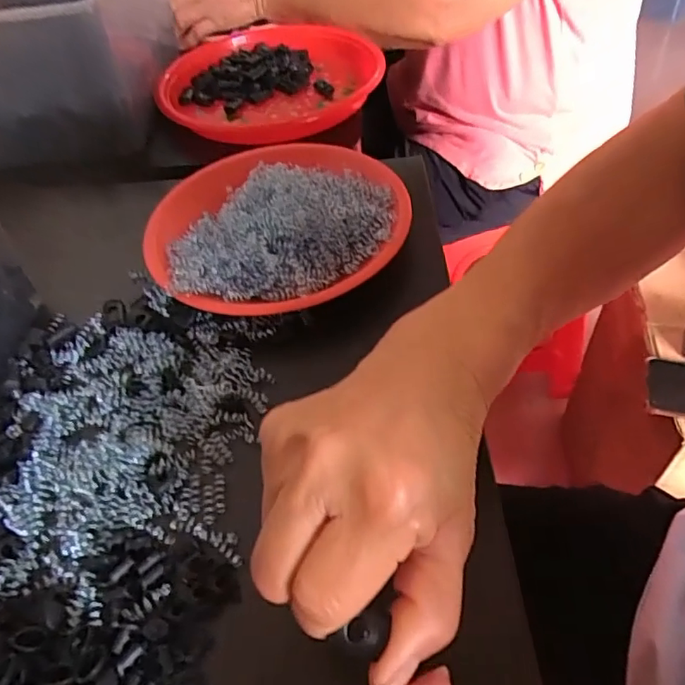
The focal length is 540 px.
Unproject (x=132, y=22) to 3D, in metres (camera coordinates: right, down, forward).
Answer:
(-0.259, -0.399, 0.678)

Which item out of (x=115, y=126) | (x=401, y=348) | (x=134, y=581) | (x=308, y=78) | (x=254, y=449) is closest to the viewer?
(x=401, y=348)

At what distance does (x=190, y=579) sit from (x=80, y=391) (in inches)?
5.95

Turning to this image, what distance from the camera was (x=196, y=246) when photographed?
394mm

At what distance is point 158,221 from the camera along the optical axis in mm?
426

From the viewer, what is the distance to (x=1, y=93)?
0.49 m

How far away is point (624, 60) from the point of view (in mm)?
686

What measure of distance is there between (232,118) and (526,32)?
374mm

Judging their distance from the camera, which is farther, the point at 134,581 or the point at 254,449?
the point at 254,449

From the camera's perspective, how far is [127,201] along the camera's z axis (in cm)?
54.7

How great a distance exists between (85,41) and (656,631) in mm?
595

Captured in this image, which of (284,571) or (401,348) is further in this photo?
(401,348)

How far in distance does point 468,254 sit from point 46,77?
0.64 m

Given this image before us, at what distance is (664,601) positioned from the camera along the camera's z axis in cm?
32.6

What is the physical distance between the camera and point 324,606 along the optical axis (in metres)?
0.17

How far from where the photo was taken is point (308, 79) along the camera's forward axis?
0.61m

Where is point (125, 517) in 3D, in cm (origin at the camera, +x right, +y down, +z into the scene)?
(-11.2, 9.1, 29.5)

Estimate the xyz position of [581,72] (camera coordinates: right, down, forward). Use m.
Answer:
(0.318, -0.359, 0.690)

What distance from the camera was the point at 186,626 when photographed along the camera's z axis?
25.6 centimetres

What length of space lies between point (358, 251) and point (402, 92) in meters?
0.58

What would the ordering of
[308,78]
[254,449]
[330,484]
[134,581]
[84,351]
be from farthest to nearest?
[308,78] > [84,351] > [254,449] > [134,581] > [330,484]

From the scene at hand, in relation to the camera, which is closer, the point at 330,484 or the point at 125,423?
the point at 330,484

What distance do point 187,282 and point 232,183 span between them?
13.8 cm
